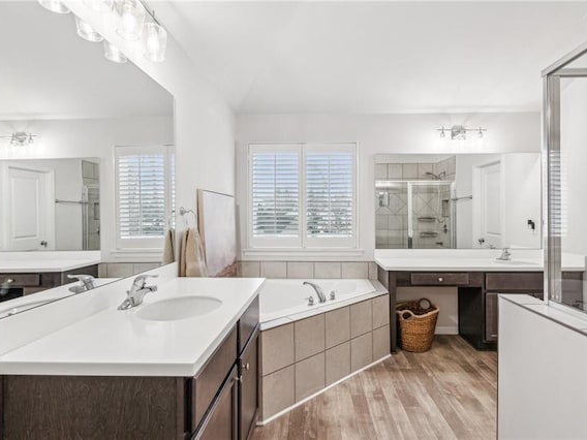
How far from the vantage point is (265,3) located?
80.9 inches

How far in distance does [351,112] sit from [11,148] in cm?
294

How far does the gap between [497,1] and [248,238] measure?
2.75m

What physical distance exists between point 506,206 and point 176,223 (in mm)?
3112

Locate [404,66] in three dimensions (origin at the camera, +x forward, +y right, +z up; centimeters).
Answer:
(278, 92, 127)

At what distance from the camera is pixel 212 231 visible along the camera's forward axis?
2.69 meters

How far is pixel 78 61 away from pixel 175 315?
1100 mm

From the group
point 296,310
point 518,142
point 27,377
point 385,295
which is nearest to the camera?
point 27,377

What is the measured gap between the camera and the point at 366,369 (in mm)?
2657

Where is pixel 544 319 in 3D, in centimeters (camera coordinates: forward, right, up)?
(127, 97, -38)

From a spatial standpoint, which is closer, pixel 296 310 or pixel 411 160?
pixel 296 310

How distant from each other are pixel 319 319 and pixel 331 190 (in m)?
1.50

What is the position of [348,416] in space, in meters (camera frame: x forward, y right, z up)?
(2.05, 0.34, -1.19)

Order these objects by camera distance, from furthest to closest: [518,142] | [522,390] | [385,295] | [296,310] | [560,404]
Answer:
[518,142] → [385,295] → [296,310] → [522,390] → [560,404]

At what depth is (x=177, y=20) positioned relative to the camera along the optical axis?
1998 millimetres

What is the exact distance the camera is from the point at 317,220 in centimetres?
349

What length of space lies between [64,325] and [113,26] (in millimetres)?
1214

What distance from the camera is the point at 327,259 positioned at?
11.4 feet

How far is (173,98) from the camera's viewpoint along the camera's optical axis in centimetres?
205

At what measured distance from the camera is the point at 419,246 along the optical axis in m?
3.42

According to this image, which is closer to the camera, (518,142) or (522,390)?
(522,390)

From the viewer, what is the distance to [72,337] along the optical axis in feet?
3.50

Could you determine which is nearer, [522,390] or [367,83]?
[522,390]
